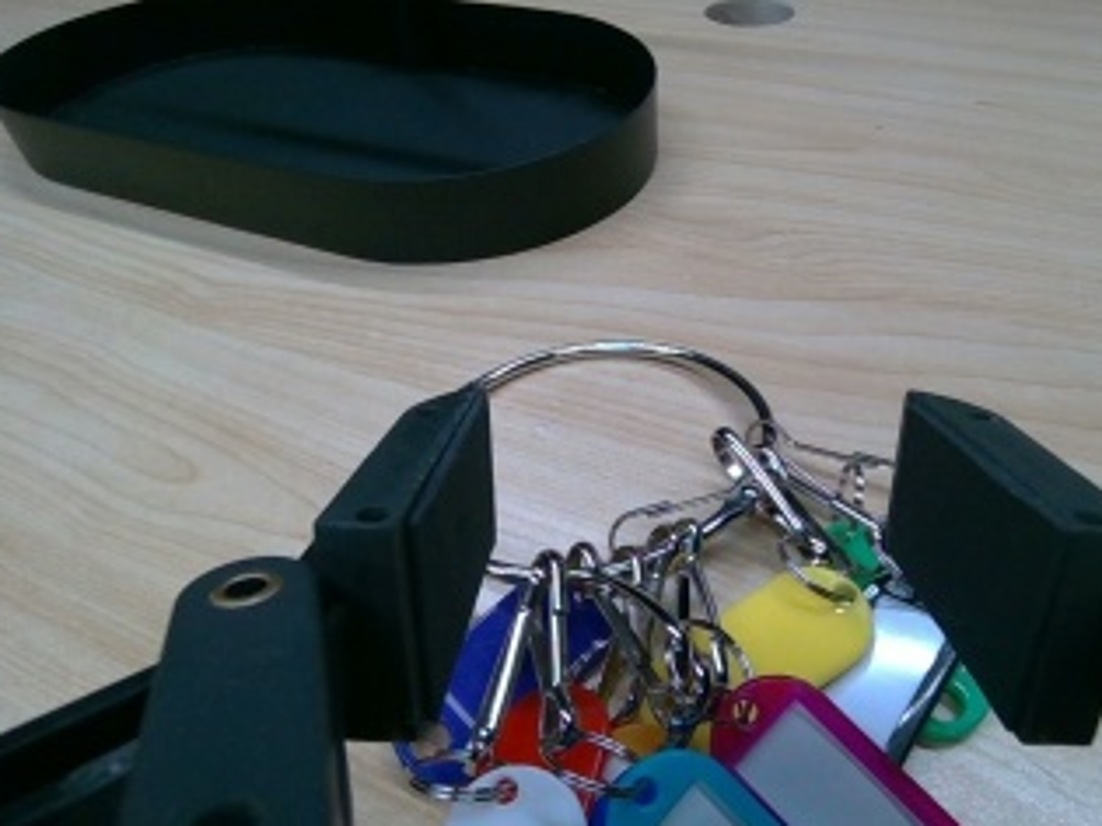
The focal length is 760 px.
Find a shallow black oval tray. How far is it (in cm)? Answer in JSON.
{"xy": [425, 131], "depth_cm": 32.3}
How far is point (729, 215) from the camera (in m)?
0.266
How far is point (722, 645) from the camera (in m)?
0.127
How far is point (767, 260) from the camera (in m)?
0.245
